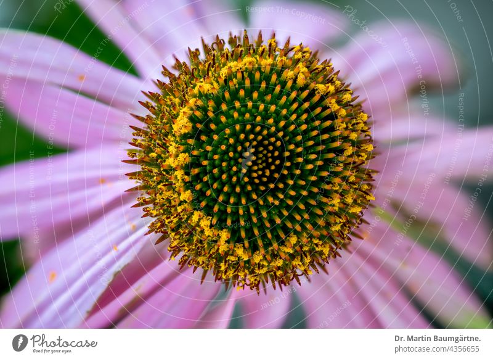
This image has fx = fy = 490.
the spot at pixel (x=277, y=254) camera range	3 inches
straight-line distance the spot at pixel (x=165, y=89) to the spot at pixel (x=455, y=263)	2 inches
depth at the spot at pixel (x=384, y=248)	3 inches
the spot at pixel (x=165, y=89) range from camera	3 inches
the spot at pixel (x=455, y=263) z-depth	3 inches
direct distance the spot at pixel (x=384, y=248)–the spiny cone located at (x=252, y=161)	1 inch
